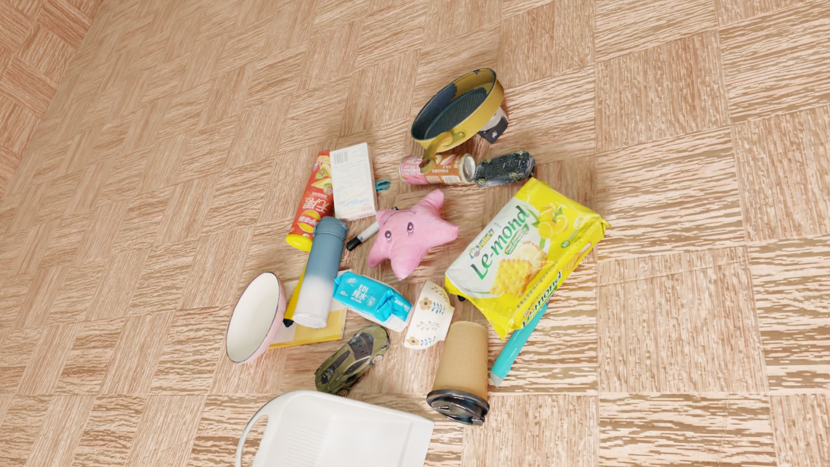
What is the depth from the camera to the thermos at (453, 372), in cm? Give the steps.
Opposite edges: (482, 325), (451, 420)
Real size parallel to the image plane ≈ 14.9 cm
Size in the image = √((482 − 451)² + (420 − 325)²) = 100 px
Focal length ≈ 600 px
Distance = focal length × real size / size in the image = 600 × 14.9 / 100 = 89.4 cm
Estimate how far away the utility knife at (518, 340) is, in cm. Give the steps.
Opposite edges: (546, 303), (495, 386)
Real size parallel to the image plane ≈ 14.8 cm
Size in the image = √((546 − 495)² + (386 − 303)²) = 97 px
Distance = focal length × real size / size in the image = 600 × 14.8 / 97 = 91.5 cm
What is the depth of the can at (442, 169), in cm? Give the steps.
Opposite edges: (398, 171), (475, 169)
Real size parallel to the image plane ≈ 14.7 cm
Size in the image = √((475 − 398)² + (171 − 169)²) = 77 px
Distance = focal length × real size / size in the image = 600 × 14.7 / 77 = 114.5 cm
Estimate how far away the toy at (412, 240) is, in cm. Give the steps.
Opposite edges: (367, 265), (457, 226)
Real size parallel to the image plane ≈ 17.6 cm
Size in the image = √((457 − 367)² + (265 − 226)²) = 98 px
Distance = focal length × real size / size in the image = 600 × 17.6 / 98 = 107.8 cm
